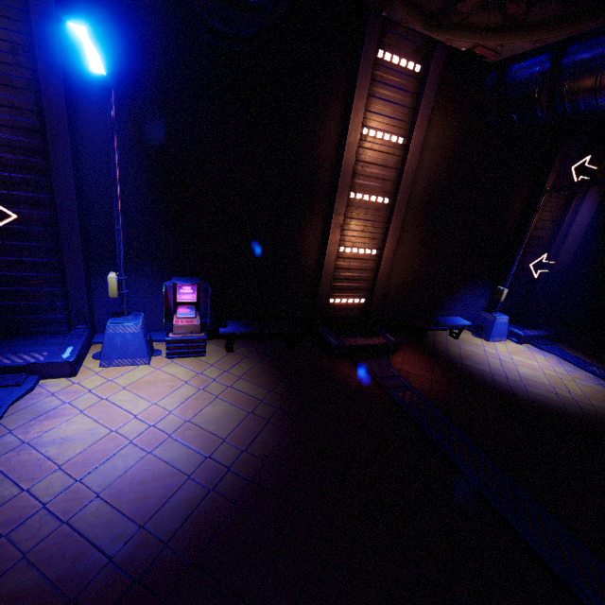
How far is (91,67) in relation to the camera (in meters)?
4.93

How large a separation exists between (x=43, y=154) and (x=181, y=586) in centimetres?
804

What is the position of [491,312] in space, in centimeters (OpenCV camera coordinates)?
(762, 40, 1223)

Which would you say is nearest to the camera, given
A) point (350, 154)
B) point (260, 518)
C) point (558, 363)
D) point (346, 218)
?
point (260, 518)

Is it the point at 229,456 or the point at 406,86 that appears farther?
the point at 406,86

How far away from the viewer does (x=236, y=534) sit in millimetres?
4191

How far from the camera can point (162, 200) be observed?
7535 mm

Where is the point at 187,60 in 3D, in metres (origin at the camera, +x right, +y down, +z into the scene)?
(-2.53, -5.35, 6.67)

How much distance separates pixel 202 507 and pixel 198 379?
312 cm

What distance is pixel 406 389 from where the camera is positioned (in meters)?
7.94

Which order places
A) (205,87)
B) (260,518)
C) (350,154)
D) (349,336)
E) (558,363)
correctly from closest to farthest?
1. (260,518)
2. (205,87)
3. (350,154)
4. (349,336)
5. (558,363)

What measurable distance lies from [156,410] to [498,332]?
12357 mm

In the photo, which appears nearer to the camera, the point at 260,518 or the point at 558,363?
the point at 260,518

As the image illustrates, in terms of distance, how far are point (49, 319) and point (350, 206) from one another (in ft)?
28.1

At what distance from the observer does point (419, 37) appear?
7.95 m

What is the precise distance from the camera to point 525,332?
40.8 ft

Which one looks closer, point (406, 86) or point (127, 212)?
point (127, 212)

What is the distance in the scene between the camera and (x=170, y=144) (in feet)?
23.5

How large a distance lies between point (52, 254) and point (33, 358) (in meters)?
2.39

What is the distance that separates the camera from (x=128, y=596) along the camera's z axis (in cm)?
344

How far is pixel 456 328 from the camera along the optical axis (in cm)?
1267

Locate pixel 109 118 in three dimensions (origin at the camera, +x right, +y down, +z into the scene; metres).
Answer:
(-3.70, -3.52, 5.79)

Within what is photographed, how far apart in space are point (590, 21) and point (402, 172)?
14.6 ft
